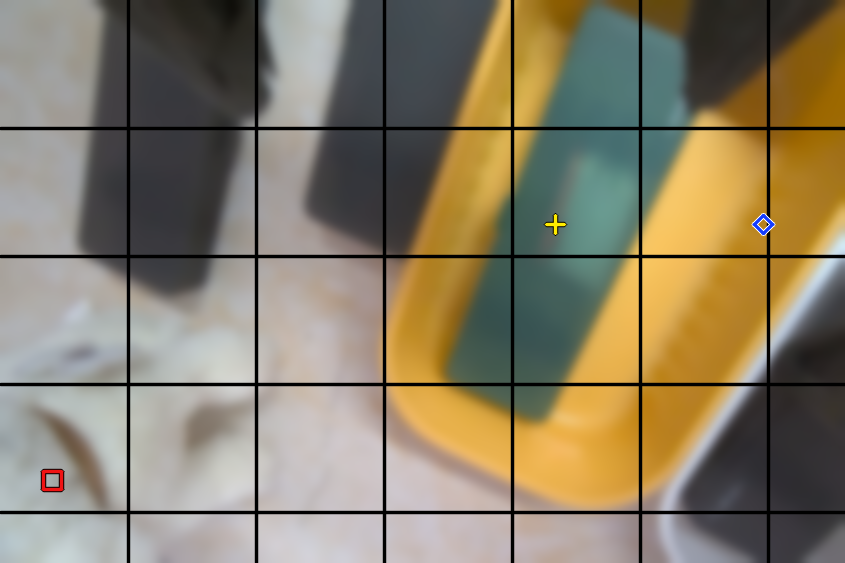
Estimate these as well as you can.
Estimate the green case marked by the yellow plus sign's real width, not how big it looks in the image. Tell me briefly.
Around 0.068 meters across.
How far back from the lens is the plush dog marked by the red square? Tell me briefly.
Somewhere near 0.184 meters.
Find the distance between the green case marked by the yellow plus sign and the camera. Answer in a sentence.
The green case marked by the yellow plus sign sits about 0.237 meters away.
